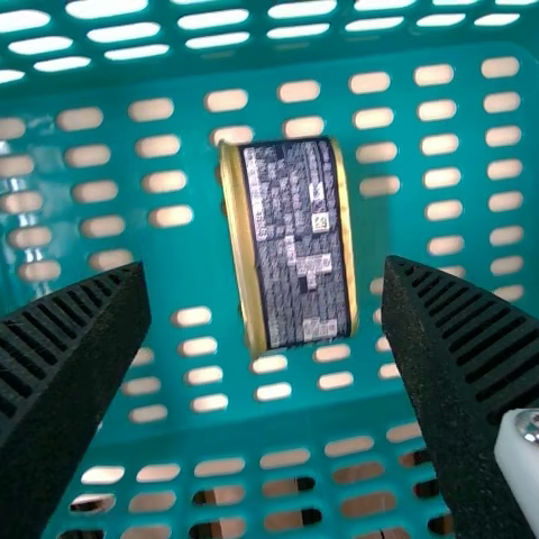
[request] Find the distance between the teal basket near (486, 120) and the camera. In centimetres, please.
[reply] 23.7 centimetres
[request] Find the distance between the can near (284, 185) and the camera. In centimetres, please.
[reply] 18.2 centimetres
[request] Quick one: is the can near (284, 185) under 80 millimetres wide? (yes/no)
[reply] yes
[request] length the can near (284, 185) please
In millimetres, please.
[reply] 89 millimetres
